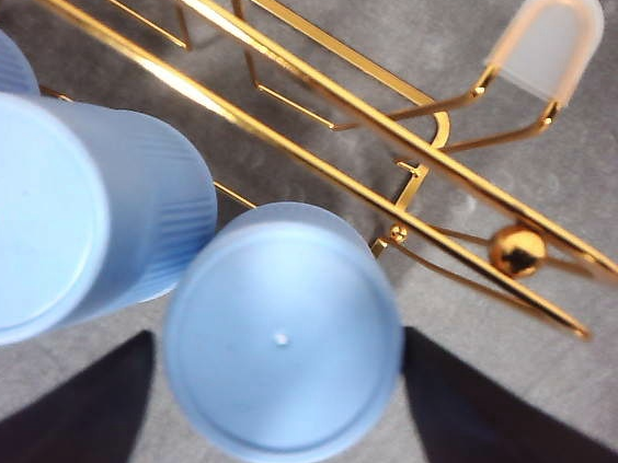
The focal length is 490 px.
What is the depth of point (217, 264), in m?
0.113
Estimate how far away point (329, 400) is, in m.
0.116
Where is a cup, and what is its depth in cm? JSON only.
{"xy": [283, 340], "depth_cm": 11.5}
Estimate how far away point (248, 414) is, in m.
0.116
